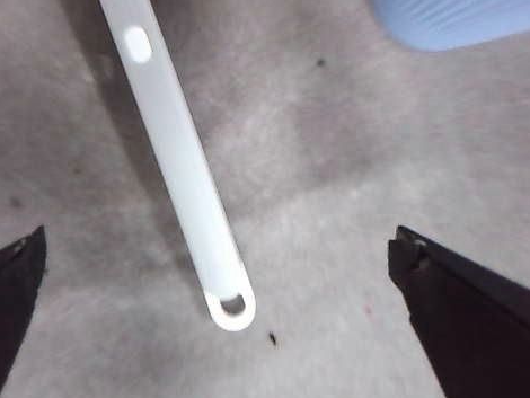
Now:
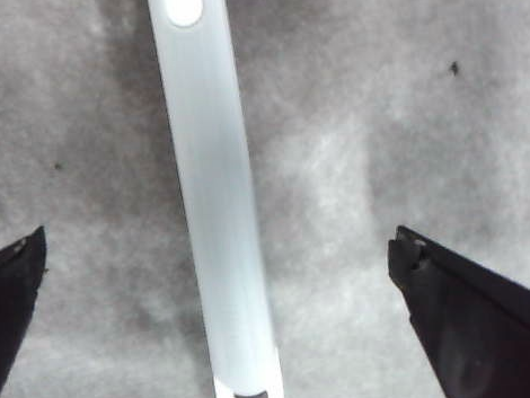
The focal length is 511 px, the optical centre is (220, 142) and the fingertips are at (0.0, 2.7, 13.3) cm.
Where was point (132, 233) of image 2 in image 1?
[133, 207]
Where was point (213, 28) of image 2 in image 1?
[161, 63]
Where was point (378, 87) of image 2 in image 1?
[275, 82]
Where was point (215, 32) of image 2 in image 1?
[163, 64]
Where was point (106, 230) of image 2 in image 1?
[115, 208]
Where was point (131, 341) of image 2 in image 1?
[144, 281]
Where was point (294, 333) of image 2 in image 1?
[255, 256]
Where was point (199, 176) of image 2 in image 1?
[169, 154]
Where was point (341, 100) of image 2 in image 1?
[253, 95]
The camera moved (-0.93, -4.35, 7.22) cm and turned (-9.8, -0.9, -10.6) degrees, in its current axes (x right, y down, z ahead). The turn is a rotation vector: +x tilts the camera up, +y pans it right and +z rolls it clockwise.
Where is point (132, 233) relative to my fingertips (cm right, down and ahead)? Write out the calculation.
In image 1: (133, 207)
Lens distortion: small
With the camera's turn undone = (133, 207) rotated by (9.8, 0.9, 10.6) degrees = (139, 103)
Disparity in y = 103 − 233 = -130 px
Pixels from centre = 103 − 142 = -39 px
Depth = (focal length × move down − pixels from centre × move ahead) ÷ disparity = (511 × (-4.35) − (-39) × 7.22) ÷ (-130) = (-2222.85 − (-281.58)) ÷ (-130) = -1941.27 ÷ (-130) = 14.9 cm
Right of the camera = (x − centre x) × depth ÷ focal length = (132 − 220) × 14.9 ÷ 511 = -2.6 cm
Down from the camera = (y − centre y) × depth ÷ focal length = (233 − 142) × 14.9 ÷ 511 = 2.7 cm
Offset = (right, down, depth) − fingertips = (-2.6, 2.7, 14.9) − (0.0, 2.7, 13.3) = (-2.6, 0.0, 1.6) cm
Would closing now pinch that exact spot? no
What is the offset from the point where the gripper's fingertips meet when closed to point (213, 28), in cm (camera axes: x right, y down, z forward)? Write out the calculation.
In image 1: (161, 63)
Lens distortion: small
With the camera's turn undone = (161, 63) rotated by (9.8, 0.9, 10.6) degrees = (191, -39)
Disparity in y = -39 − 28 = -67 px
Pixels from centre = -39 − 142 = -181 px
Depth = (focal length × move down − pixels from centre × move ahead) ÷ disparity = (511 × (-4.35) − (-181) × 7.22) ÷ (-67) = (-2222.85 − (-1306.82)) ÷ (-67) = -916.03 ÷ (-67) = 13.7 cm
Right of the camera = (x − centre x) × depth ÷ focal length = (213 − 220) × 13.7 ÷ 511 = -0.2 cm
Down from the camera = (y − centre y) × depth ÷ focal length = (28 − 142) × 13.7 ÷ 511 = -3.1 cm
Offset = (right, down, depth) − fingertips = (-0.2, -3.1, 13.7) − (0.0, 2.7, 13.3) = (-0.2, -5.8, 0.4) cm
Would closing now pinch that exact spot? no
